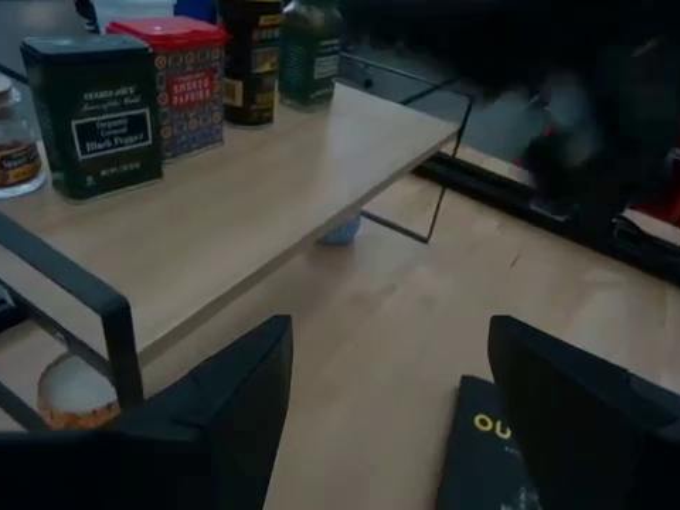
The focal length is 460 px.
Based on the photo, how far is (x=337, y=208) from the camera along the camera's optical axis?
307 mm

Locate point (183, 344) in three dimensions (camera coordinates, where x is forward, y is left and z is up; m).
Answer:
(0.385, 0.131, -0.075)

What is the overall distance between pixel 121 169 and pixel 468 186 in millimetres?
509

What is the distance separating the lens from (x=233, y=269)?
9.53 inches

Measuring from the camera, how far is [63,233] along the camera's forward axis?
0.246 meters

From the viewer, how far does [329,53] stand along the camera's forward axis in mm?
411

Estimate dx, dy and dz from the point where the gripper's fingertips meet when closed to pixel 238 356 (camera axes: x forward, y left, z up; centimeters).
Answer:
(-2.7, 3.1, 0.2)

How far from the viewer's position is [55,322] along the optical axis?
200 mm

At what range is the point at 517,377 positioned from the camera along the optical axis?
90mm

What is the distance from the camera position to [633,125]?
16.2cm

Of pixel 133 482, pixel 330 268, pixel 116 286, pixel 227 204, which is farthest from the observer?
pixel 330 268

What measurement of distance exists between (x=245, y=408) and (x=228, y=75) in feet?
1.111

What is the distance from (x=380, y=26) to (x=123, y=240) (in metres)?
0.169

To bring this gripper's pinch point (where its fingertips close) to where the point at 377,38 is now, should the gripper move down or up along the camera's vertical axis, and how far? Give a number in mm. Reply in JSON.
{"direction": "up", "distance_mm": 111}

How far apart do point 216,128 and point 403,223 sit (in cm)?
30.8

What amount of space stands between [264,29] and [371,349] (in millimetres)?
274

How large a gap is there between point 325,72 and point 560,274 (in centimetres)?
36.1

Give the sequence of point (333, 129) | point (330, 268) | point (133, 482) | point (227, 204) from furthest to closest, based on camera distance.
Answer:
point (330, 268) → point (333, 129) → point (227, 204) → point (133, 482)

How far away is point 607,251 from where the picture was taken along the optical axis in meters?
0.592

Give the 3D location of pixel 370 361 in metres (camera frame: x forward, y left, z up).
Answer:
(0.399, -0.027, -0.093)

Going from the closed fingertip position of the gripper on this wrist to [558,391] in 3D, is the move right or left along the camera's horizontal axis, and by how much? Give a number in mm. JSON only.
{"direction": "right", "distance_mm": 24}

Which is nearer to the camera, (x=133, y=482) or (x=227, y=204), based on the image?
(x=133, y=482)

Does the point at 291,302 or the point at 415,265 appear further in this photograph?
the point at 415,265

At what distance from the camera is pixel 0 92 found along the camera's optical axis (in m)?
0.234

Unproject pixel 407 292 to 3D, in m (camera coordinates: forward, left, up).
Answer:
(0.480, -0.071, -0.039)

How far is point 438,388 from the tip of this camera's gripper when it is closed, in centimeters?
30.0
